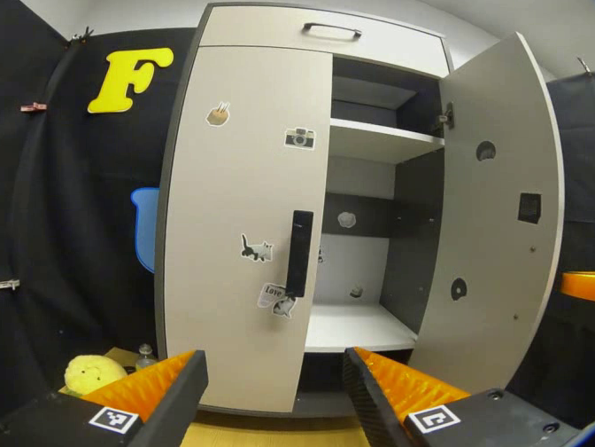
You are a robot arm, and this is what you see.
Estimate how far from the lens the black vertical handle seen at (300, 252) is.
Its depth is about 0.401 m.

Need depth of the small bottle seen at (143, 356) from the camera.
Roughly 0.547 m from the viewpoint.

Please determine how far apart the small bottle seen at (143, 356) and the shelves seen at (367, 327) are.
0.533 m or so.

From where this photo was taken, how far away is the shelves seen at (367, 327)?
Depth: 0.569 m.

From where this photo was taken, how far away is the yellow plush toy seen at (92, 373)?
Depth: 0.498 m.

